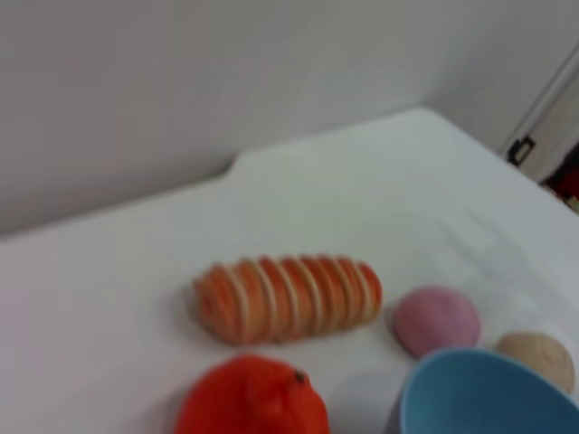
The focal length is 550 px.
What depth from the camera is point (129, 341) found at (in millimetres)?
346

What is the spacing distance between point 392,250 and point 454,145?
0.300 metres

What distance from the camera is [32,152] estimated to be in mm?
372

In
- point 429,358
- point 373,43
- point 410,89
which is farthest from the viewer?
point 410,89

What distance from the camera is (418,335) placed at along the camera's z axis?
1.366ft

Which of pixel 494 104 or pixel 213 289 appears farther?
pixel 494 104

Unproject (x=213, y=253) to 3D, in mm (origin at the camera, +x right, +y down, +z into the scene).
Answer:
(-55, 27, 431)

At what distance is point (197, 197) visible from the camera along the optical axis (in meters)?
0.476

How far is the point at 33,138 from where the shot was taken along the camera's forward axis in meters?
0.364

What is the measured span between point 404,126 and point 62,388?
56.3cm

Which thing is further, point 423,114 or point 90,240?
point 423,114

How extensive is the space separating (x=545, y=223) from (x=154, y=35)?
52.4cm

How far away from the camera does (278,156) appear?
1.874ft

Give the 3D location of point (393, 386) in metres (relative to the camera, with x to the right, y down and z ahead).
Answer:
(0.079, 0.120, 0.398)

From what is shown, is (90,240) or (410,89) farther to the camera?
(410,89)

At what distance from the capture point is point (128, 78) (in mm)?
384

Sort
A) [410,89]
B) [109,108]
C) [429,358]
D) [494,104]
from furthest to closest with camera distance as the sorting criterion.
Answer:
[494,104] > [410,89] > [109,108] > [429,358]

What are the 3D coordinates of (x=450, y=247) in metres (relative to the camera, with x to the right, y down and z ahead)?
(0.170, 0.028, 0.561)

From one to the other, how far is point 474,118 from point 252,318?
2.693 feet

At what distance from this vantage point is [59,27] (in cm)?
32.3

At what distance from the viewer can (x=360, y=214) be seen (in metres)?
0.546

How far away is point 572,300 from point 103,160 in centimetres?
47.3

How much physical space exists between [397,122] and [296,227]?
31.9 centimetres
